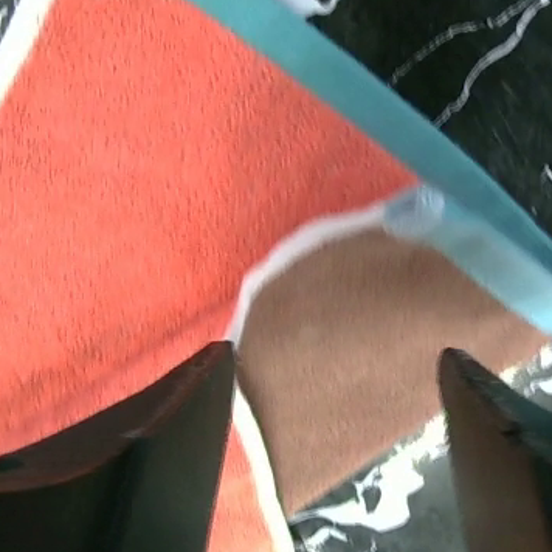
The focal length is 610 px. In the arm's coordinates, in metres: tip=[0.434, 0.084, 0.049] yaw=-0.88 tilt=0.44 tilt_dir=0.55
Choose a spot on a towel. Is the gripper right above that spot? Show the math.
Towel: pixel (172, 174)
Spot straight below the gripper: (332, 312)
Offset right in the image ≈ -0.043 m
Offset up in the image ≈ 0.038 m
Image right, in the arm's axes = (cos(yaw), sin(yaw)) = (cos(-0.88), sin(-0.88)) = (0.637, -0.771)
Image up, in the arm's axes = (-sin(yaw), cos(yaw)) = (0.771, 0.637)
Move = offset right × image right + offset up × image up = -0.043 × (0.637, -0.771) + 0.038 × (0.771, 0.637) = (0.002, 0.057) m
Target = tip + move = (0.434, 0.084) + (0.002, 0.057) = (0.436, 0.141) m
Length of the move = √(0.002² + 0.057²) = 0.057 m
Lined up (within 0.02 m)? 0.057 ≥ 0.02, so no
